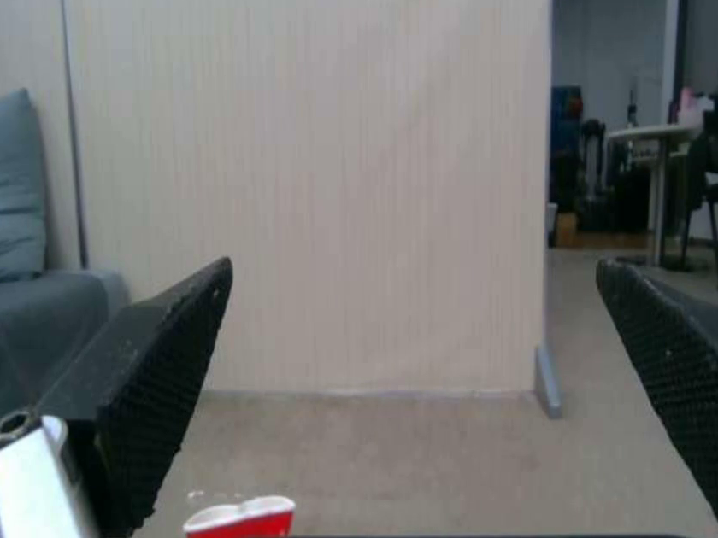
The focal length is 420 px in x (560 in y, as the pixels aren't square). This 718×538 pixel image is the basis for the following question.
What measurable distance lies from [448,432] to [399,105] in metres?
0.66

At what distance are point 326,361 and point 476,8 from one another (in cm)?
84.6

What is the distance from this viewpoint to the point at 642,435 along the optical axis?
98.0cm

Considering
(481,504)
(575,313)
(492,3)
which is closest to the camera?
(481,504)

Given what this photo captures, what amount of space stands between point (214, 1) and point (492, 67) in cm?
75.1

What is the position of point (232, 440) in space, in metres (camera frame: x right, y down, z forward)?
(-0.311, 0.316, 1.040)

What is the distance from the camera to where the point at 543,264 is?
1157 millimetres

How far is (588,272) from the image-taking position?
2736mm

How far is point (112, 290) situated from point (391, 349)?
2.561 feet

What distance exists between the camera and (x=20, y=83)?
1.17 meters

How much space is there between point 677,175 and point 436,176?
295.7 cm

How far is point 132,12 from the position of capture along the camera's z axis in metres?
1.13

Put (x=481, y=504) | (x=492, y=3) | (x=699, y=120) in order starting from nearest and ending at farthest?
(x=481, y=504) < (x=492, y=3) < (x=699, y=120)

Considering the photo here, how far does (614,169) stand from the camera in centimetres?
522.5

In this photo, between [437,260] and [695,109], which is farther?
[695,109]

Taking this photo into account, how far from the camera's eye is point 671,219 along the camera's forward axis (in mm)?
3116

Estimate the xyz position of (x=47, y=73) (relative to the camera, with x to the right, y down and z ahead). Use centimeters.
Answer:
(-85.0, -40.3, 116.4)

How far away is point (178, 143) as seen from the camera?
3.861 feet

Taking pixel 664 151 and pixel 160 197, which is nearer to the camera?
pixel 160 197

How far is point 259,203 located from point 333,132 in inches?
10.18

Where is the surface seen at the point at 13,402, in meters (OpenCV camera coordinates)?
(-0.672, 0.195, 0.840)

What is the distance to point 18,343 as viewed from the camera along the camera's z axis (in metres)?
0.85
